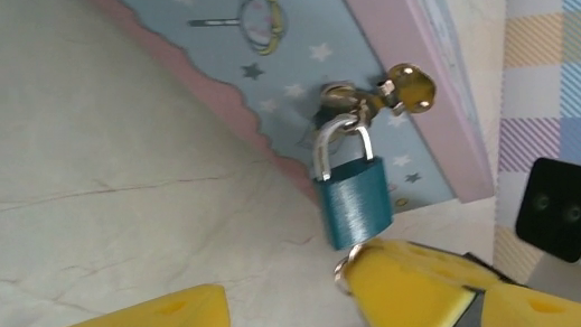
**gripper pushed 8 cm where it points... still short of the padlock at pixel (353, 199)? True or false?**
false

